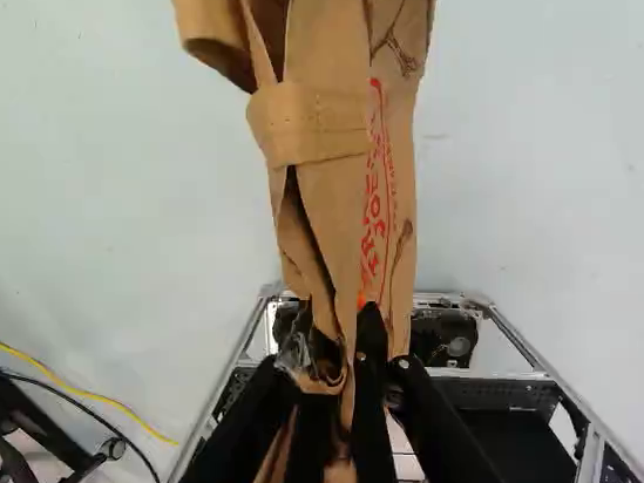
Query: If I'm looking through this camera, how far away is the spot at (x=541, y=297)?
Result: 70.5cm
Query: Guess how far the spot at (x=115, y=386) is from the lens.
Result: 90.1cm
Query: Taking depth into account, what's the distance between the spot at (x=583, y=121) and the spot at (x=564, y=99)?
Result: 6.8cm
